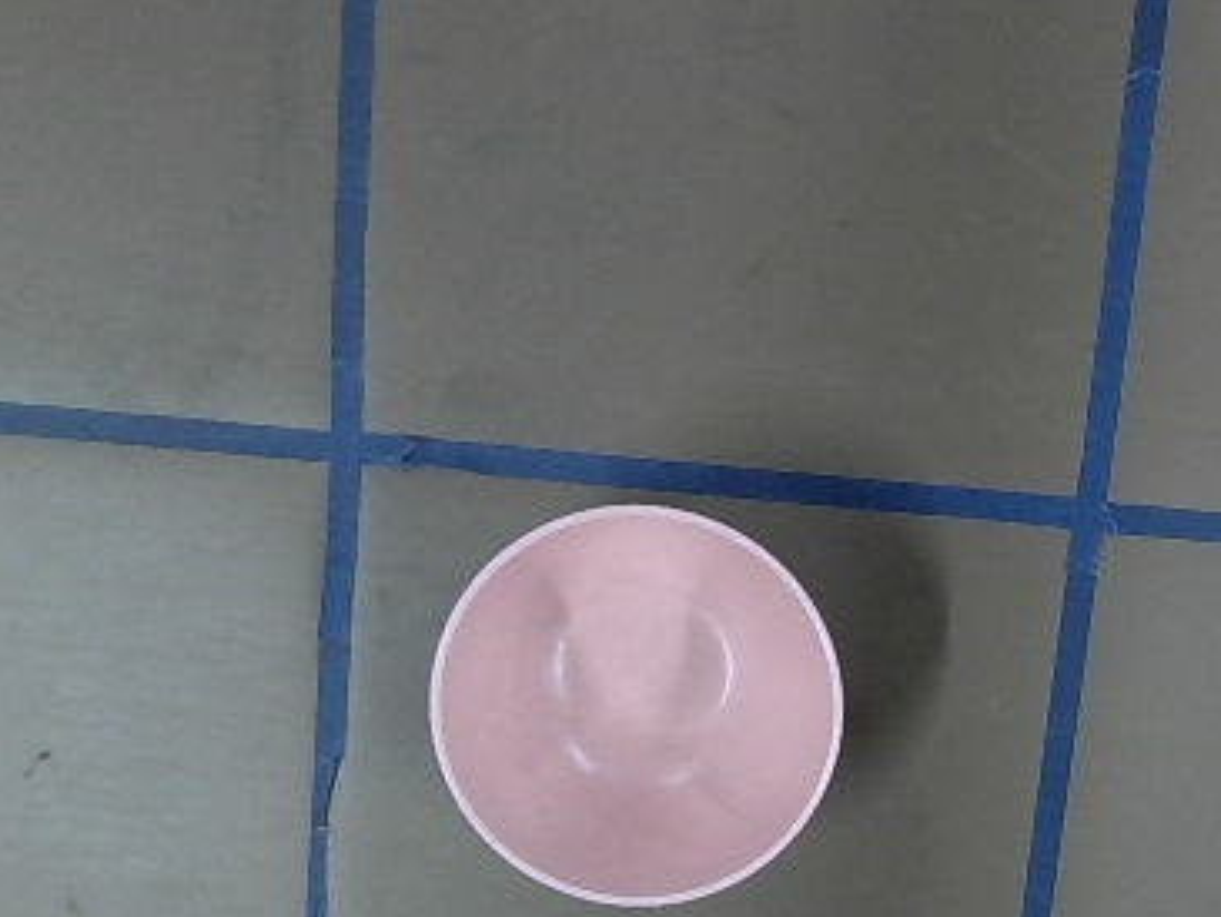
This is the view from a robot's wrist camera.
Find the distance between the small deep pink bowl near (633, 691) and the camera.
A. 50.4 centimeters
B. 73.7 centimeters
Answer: A. 50.4 centimeters
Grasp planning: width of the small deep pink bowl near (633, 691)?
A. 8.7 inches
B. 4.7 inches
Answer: B. 4.7 inches
